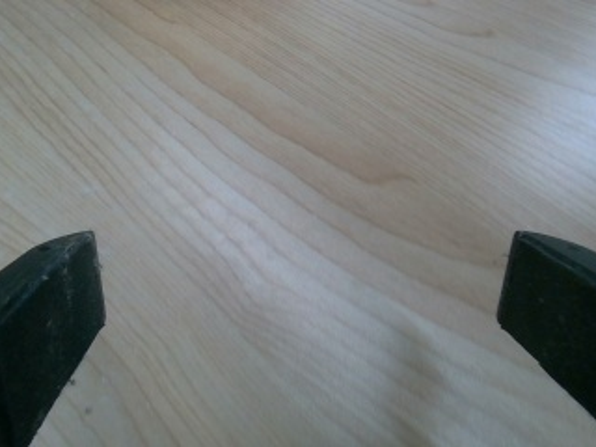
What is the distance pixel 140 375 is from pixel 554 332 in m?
0.107

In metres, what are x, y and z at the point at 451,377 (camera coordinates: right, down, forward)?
(0.045, 0.046, 0.123)

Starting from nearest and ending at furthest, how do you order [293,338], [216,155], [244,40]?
[293,338] < [216,155] < [244,40]

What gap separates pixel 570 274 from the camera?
0.077m

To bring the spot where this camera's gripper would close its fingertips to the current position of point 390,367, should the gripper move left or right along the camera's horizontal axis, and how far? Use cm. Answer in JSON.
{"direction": "right", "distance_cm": 2.7}

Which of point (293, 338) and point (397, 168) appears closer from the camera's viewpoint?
point (293, 338)

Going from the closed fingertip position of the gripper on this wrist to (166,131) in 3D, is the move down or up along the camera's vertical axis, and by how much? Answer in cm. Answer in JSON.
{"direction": "up", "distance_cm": 4.4}

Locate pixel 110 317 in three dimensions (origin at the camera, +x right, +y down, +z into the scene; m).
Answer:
(-0.060, 0.030, 0.126)

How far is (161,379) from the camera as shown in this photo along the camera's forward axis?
0.119m

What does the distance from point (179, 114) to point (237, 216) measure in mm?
56

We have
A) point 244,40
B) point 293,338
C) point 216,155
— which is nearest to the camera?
point 293,338

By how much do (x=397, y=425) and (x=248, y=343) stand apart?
0.048m

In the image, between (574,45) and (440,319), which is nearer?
(440,319)

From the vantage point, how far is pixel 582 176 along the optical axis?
0.159m

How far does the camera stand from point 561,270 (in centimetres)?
7.9

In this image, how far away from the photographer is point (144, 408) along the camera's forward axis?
0.115 metres

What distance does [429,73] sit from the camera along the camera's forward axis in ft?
0.598

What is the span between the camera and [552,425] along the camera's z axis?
4.66 inches

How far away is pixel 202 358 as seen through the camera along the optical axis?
0.122 metres

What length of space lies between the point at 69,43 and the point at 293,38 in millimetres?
107

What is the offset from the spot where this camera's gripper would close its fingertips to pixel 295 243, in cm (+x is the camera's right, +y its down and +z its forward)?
(-0.1, 0.0, 2.9)

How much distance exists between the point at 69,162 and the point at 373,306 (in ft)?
0.416

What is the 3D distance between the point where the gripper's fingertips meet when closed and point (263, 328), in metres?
0.032

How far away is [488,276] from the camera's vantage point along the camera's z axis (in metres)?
0.139

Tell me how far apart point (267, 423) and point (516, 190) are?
120 millimetres

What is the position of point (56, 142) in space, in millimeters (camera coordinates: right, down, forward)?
(-99, -33, 158)

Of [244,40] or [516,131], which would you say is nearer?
[516,131]
